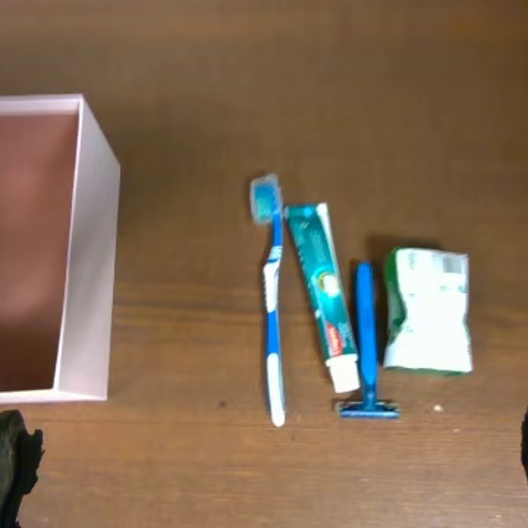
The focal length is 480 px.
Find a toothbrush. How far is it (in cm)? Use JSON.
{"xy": [266, 189], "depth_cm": 38.3}
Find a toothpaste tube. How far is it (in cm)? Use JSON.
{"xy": [308, 217], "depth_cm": 37.5}
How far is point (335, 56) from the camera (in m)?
0.441
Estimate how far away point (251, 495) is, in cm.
32.1
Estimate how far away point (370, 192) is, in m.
0.394
